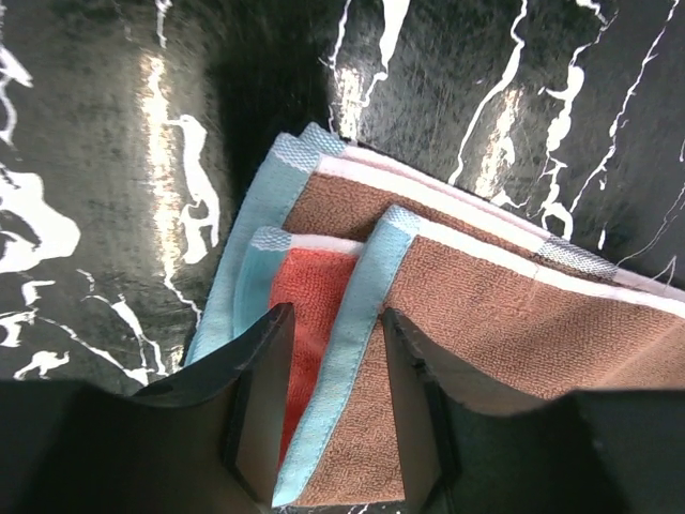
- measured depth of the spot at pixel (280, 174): 13.0 centimetres
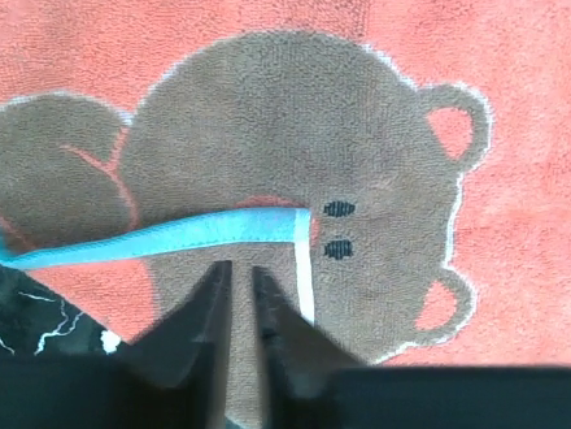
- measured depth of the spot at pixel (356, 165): 21.1 centimetres
